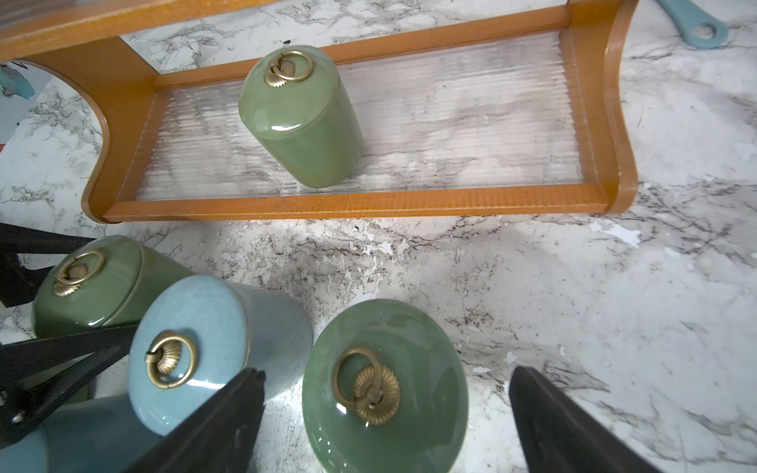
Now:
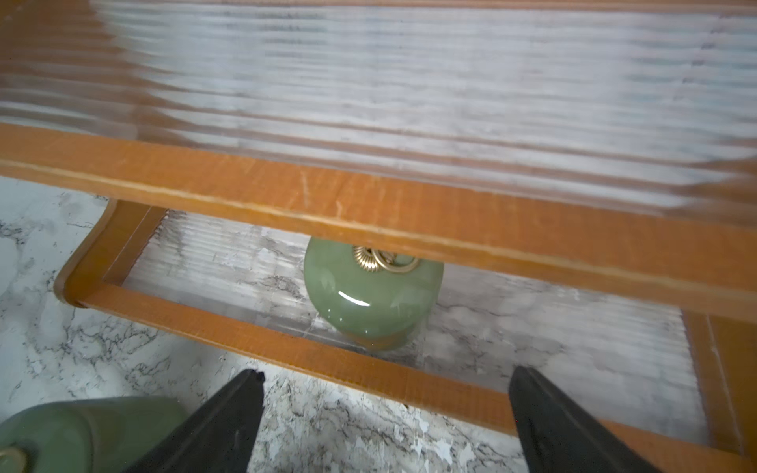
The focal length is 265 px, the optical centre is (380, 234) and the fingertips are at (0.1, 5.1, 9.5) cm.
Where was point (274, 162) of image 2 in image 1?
out of view
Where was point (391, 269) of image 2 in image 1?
[294, 78]
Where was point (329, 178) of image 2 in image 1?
out of view
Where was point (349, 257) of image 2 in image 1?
[264, 86]
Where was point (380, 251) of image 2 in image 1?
[279, 68]
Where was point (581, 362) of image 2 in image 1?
[488, 165]
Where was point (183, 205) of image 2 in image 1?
[121, 28]
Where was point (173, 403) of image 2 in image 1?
[188, 270]
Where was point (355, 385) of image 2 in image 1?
[310, 212]
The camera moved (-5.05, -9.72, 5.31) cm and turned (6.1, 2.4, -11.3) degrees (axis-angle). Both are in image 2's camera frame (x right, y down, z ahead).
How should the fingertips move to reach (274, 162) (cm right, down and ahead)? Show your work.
Same point in image 1: out of view, so can't triangulate
Depth ≈ 8.7 cm
Right of the camera ≈ -3.5 cm
Down from the camera ≈ -2.2 cm
Offset = (right, down, depth) - fingertips = (-3.5, -2.2, 8.7) - (0.1, 5.1, 9.5) = (-3.6, -7.3, -0.8) cm
Would closing now pinch that exact spot? no
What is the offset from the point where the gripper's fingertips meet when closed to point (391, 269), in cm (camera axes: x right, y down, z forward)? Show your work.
Same point in image 1: (294, 78)
Lens distortion: small, but non-square pixels can throw off triangulation
Depth ≈ 12.0 cm
Right of the camera = (x - centre x) * depth / focal length = (391 - 380) * 12.0 / 265 = 0.5 cm
Down from the camera = (y - centre y) * depth / focal length = (269 - 234) * 12.0 / 265 = 1.6 cm
Offset = (right, down, depth) - fingertips = (0.5, 1.6, 12.0) - (0.1, 5.1, 9.5) = (0.4, -3.5, 2.5) cm
Would closing now pinch that exact spot? no
